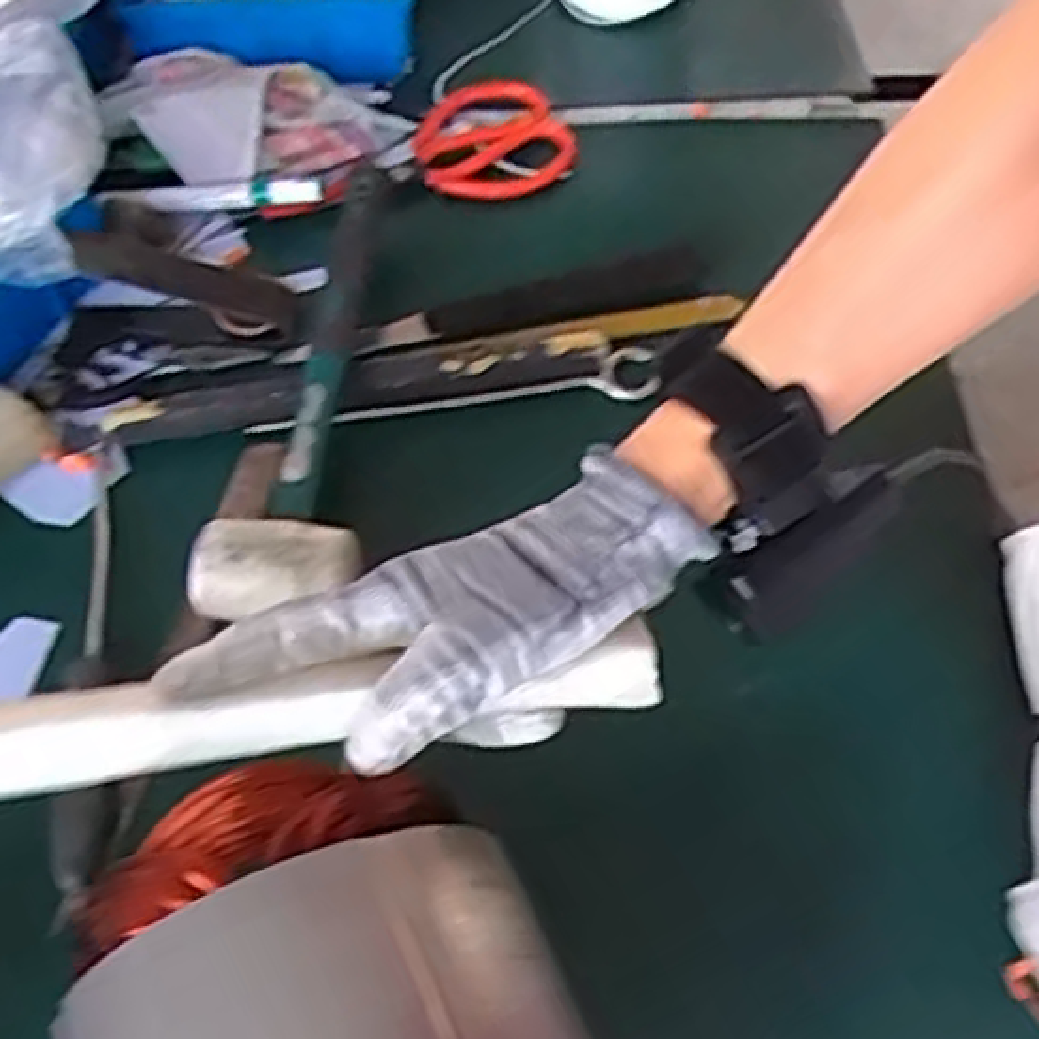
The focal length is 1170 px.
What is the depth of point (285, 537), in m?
0.590
